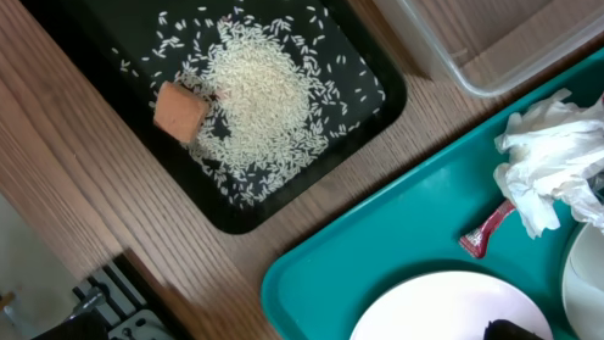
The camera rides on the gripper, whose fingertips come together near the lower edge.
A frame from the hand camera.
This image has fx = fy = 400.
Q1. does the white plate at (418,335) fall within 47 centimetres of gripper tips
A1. yes

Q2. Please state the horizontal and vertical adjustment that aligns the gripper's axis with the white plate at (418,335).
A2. 11.5 centimetres to the right, 21.0 centimetres down

